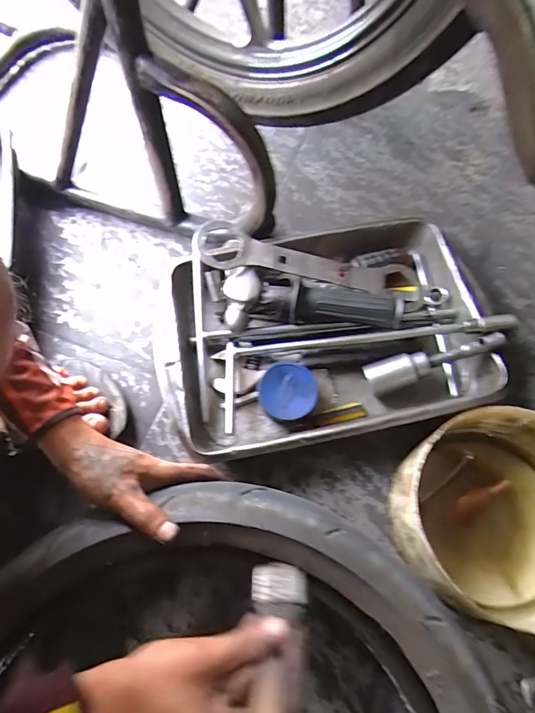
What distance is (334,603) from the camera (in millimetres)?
328

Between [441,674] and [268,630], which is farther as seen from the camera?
[441,674]

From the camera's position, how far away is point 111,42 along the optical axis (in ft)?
1.23

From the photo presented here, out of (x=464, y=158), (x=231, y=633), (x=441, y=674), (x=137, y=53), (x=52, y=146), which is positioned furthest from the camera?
(x=52, y=146)

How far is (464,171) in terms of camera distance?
60.8 cm

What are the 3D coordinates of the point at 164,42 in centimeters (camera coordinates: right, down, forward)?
(-12.8, -38.8, 52.2)

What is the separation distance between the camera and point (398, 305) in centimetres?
44.8

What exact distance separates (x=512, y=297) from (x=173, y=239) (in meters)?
0.44

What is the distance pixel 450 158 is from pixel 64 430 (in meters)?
0.62

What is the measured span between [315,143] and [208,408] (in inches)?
17.14

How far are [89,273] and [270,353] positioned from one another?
27.7 cm

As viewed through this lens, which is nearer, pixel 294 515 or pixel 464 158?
pixel 294 515

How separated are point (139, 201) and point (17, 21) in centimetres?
40.4

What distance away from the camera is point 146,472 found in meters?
0.36

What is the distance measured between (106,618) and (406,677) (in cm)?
26.3

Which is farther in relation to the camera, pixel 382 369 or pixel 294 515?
pixel 382 369

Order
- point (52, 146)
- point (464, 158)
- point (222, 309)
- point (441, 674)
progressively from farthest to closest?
point (52, 146)
point (464, 158)
point (222, 309)
point (441, 674)

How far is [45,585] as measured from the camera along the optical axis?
336 millimetres

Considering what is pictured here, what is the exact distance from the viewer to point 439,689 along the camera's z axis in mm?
292

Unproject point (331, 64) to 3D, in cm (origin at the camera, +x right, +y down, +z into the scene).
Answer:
(6.9, -31.8, 45.9)

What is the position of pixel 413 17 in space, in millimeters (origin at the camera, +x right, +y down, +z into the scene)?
(140, -325, 404)

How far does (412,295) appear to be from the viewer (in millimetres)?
498

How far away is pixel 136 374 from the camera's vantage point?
493 mm
